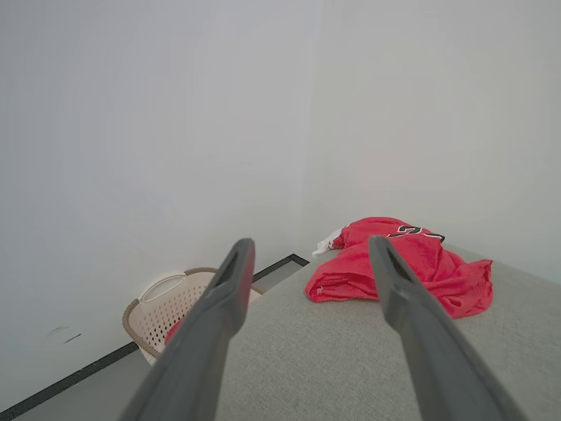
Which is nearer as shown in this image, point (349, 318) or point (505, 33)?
point (349, 318)

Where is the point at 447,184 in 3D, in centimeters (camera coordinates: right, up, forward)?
(37.2, 5.7, 59.5)

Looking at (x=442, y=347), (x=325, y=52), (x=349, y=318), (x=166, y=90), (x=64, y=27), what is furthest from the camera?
(x=325, y=52)

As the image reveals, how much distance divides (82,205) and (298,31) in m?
0.57

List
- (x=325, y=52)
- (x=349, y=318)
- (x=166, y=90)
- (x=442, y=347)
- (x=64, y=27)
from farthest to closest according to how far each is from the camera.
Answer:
(x=325, y=52), (x=166, y=90), (x=64, y=27), (x=349, y=318), (x=442, y=347)

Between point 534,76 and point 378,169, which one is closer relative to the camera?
point 534,76

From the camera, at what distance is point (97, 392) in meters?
0.60

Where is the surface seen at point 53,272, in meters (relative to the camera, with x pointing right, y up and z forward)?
(-0.377, -0.104, 0.510)

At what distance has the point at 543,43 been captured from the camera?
424 millimetres

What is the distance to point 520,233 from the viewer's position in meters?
0.53

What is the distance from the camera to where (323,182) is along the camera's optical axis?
32.50 inches

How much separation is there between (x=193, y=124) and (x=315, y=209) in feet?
1.45

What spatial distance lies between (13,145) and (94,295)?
296mm

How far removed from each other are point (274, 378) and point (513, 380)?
237 millimetres

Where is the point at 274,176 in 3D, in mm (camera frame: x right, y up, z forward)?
(-14, 93, 797)

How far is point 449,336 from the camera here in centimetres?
5.8

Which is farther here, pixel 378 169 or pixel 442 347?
pixel 378 169

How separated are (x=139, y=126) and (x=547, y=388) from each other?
2.151ft

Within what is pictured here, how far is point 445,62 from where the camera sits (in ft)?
1.73

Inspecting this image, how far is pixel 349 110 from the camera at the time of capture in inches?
27.48

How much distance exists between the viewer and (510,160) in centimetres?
50.7

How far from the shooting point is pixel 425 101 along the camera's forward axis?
573 millimetres

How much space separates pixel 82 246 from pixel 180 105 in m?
0.30
